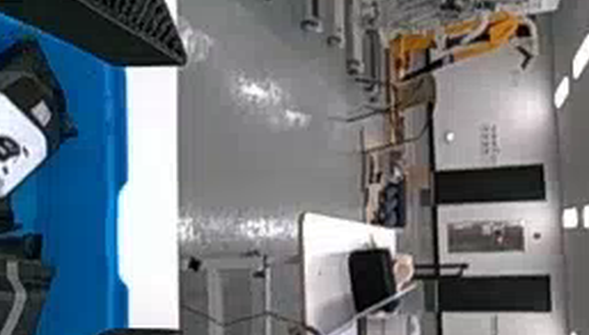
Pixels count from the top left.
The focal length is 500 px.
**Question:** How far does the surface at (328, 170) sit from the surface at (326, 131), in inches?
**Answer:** 11.9in

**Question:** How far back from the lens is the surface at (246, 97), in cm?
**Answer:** 267.1cm

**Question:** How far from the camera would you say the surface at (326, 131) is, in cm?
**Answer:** 386.1cm

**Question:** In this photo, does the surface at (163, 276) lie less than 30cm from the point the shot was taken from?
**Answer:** no

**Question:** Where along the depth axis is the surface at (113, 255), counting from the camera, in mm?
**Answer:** 435mm

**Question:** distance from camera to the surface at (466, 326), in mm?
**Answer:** 8870mm

